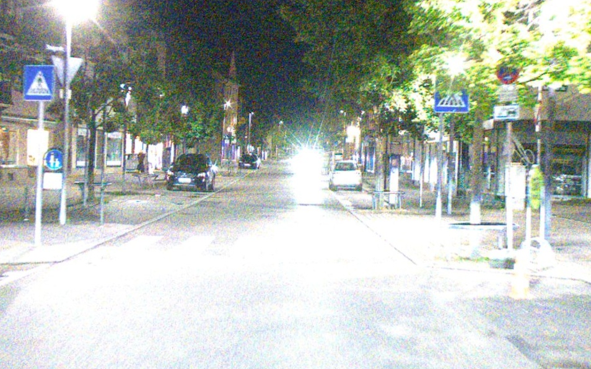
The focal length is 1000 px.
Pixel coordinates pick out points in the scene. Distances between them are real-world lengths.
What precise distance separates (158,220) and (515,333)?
17896 mm

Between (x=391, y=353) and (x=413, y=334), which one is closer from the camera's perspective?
(x=391, y=353)

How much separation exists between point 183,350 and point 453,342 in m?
2.36

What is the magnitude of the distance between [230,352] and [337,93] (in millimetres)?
29022

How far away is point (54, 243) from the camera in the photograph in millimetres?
18546

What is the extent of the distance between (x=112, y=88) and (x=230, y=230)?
11630 millimetres

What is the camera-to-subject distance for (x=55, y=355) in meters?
8.20

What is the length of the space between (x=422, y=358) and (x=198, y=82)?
61718 millimetres

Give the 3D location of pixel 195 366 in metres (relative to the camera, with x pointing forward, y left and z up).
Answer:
(7.85, 0.78, -1.35)

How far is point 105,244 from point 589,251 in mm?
8807

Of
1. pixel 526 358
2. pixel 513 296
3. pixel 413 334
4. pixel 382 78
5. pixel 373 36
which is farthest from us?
pixel 373 36

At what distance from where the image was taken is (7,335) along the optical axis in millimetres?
9144

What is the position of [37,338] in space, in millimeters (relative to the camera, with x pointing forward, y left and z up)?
(8897, 2270, -1299)

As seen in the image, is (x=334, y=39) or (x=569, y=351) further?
(x=334, y=39)

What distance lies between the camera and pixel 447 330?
949 centimetres

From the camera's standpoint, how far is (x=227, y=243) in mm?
19686

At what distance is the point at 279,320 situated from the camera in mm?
10033

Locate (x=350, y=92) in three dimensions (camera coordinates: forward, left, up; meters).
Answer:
(32.14, -1.77, 2.83)

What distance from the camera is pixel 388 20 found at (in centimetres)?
3536

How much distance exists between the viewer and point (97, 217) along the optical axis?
27180mm

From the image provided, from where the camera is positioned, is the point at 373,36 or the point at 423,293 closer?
the point at 423,293

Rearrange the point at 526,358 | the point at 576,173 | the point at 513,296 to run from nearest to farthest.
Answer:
1. the point at 526,358
2. the point at 513,296
3. the point at 576,173

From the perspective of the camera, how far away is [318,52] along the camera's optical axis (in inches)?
1333
